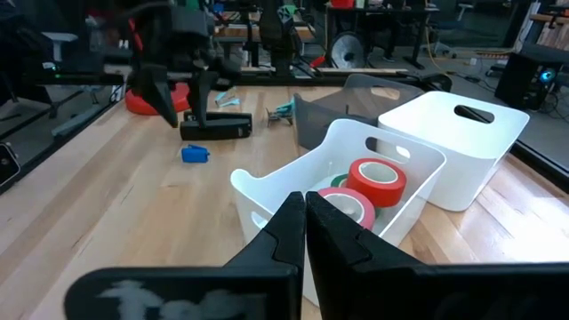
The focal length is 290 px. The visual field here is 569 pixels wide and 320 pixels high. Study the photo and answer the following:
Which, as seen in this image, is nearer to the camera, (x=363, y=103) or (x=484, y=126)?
(x=484, y=126)

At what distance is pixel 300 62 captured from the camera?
748mm

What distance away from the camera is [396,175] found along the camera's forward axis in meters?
0.298

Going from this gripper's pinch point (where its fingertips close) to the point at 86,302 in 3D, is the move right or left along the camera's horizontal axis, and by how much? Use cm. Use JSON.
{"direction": "left", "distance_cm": 3.4}

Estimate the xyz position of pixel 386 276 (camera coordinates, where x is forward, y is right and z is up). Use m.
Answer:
(0.048, 0.017, -0.019)

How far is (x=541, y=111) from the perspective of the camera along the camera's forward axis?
2641 mm

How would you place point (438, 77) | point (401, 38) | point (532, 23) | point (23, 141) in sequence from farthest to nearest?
point (401, 38) > point (532, 23) > point (23, 141) > point (438, 77)

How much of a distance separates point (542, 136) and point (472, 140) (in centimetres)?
250.8

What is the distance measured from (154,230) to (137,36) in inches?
8.92

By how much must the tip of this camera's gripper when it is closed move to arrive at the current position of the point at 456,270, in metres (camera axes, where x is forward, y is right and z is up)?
(-0.073, 0.011, 0.005)

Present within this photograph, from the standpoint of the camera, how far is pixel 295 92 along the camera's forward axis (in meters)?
0.700

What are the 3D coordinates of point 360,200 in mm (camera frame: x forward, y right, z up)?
(259, 69, -35)

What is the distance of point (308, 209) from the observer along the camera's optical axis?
0.300 feet

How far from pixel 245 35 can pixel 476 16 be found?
4.082 metres

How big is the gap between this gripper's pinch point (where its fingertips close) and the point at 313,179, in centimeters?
25.0

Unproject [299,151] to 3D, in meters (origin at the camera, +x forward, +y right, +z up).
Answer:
(0.460, 0.025, 0.015)

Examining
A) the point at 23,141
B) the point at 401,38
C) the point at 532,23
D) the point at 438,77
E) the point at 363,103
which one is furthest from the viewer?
the point at 401,38

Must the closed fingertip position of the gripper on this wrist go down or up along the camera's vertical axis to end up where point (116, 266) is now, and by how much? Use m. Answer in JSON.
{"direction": "down", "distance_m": 0.080}

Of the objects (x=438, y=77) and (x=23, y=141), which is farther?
(x=23, y=141)

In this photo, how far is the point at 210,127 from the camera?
47.4 centimetres

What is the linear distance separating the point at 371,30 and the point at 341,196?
13.523ft

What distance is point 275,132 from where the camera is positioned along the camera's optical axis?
51.4cm

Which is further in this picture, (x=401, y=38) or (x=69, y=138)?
(x=401, y=38)

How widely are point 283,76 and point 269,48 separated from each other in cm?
7.3

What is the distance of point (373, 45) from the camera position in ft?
13.206

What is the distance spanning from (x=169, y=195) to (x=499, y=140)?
0.469m

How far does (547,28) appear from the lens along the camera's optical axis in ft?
9.560
